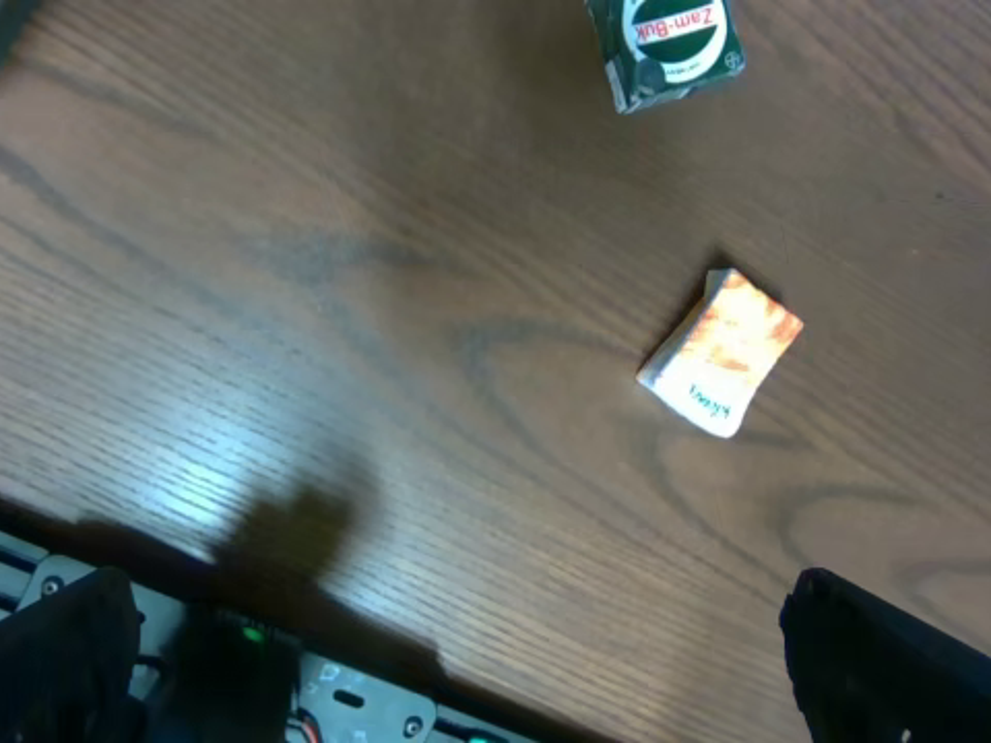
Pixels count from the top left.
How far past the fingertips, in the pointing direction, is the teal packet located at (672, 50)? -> 288 mm
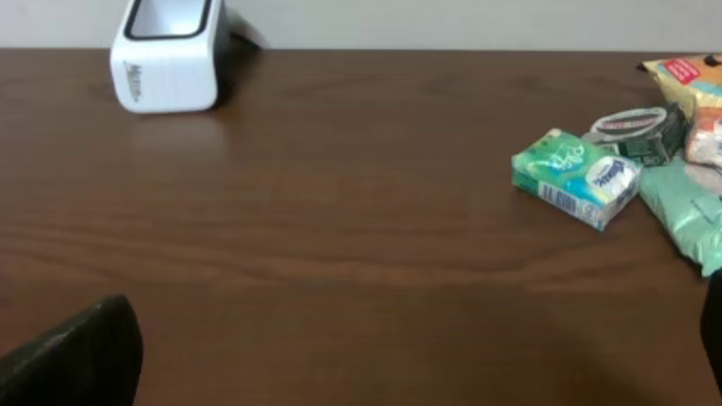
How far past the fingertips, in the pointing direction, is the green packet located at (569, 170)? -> 259 mm
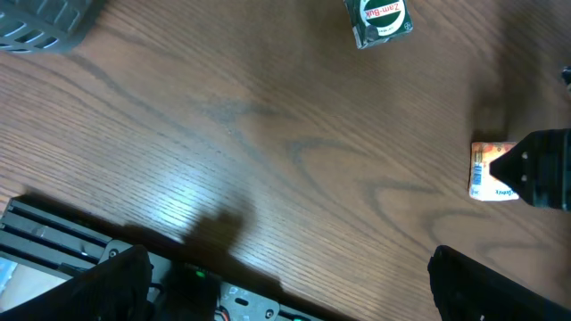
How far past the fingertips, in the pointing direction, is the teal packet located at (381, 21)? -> 288 mm
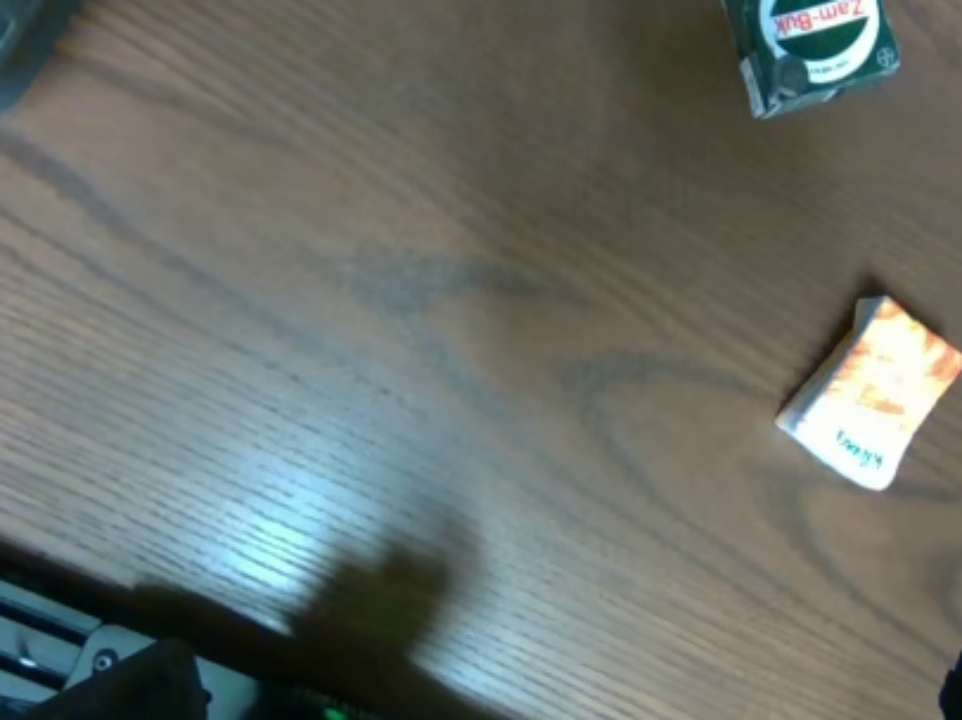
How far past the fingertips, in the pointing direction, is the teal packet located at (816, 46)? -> 288 mm
